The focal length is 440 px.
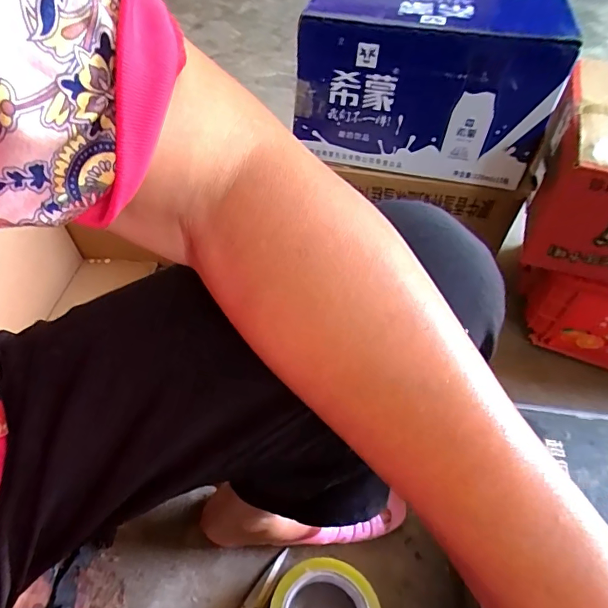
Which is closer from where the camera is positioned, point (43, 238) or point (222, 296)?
point (222, 296)

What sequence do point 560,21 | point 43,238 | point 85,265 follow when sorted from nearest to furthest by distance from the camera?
point 560,21
point 43,238
point 85,265

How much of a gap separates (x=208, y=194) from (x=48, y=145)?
53 mm

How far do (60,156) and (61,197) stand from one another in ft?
0.041

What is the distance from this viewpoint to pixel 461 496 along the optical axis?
0.136 m

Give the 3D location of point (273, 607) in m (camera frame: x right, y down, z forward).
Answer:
(-0.031, 0.304, 0.429)

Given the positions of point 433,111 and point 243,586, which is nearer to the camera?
point 243,586

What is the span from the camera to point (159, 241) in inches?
7.19

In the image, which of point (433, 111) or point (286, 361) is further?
point (433, 111)

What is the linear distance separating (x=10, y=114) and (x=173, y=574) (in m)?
0.513

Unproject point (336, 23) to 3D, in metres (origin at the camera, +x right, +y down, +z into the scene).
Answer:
(0.036, -0.322, 0.528)

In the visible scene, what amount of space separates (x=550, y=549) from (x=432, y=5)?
0.605 meters

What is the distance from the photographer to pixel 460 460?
13.6 centimetres

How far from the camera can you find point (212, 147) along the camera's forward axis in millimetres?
155

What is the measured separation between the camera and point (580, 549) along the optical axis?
0.410ft

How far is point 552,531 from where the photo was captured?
0.416ft

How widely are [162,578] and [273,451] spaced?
36.5 centimetres

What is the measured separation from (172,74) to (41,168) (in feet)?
0.164

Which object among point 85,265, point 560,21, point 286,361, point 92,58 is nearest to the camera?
point 92,58

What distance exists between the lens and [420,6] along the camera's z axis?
0.549 m

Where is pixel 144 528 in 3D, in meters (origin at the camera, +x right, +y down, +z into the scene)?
(-0.194, 0.272, 0.511)

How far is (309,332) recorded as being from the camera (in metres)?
0.150

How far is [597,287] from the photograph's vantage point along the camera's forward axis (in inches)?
22.53
